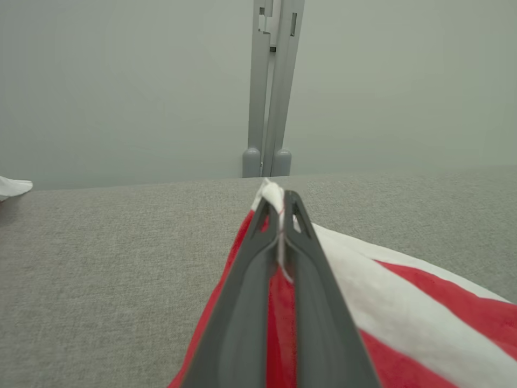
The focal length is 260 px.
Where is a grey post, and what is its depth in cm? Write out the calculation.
Location: (275, 107)
Endpoints: (250, 87), (291, 90)
Size in the image = √((291 - 250)² + (90 - 87)²) = 41 px
Physical size ≈ 7.9 cm
Depth = focal length × physical size / size in the image = 260 × 7.9 / 41 = 50.1 cm
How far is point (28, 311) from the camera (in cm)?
14.4
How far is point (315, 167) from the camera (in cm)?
63.6
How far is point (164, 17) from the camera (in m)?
0.401
